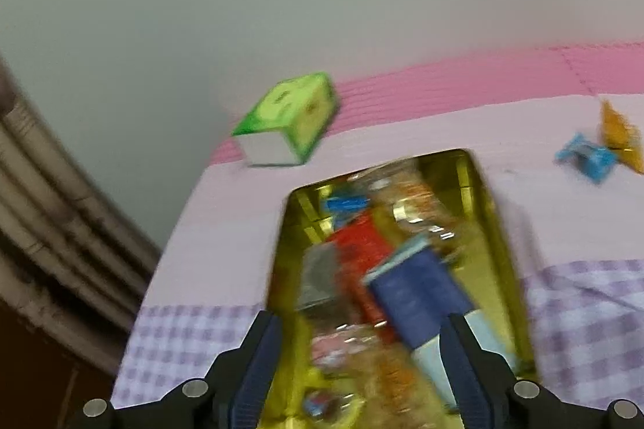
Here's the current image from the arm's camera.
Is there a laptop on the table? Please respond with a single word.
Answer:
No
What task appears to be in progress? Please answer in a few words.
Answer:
Picking up or placing packaged items in a tray
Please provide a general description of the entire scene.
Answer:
A gripper with two dark fingers is positioned above a shiny, gold-coloured tray holding assorted packaged items, including a dark blue one and a red one. The tray rests on a cloth with pink, pale and purple checkered areas, and a green and yellow box stands behind it. Two small items, one blue and one orange-yellow, lie to the right, while a plain wall and a gathered curtain are visible in the background.
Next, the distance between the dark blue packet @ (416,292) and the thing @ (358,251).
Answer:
Straight line: 75 millimeters.
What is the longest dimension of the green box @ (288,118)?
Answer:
around 165 millimeters
